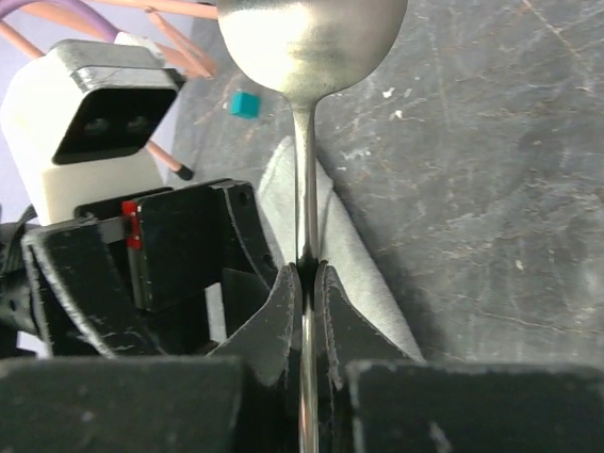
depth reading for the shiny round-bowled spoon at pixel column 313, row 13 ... 112 mm
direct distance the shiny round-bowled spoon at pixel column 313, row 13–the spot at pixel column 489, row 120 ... 226 mm
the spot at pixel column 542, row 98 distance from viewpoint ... 274 mm
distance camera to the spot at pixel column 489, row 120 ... 301 mm
